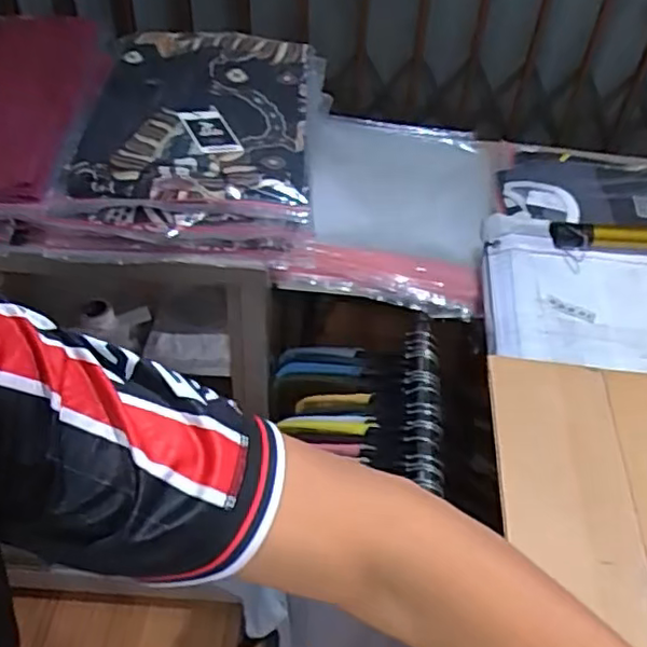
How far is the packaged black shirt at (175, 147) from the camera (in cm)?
83.1
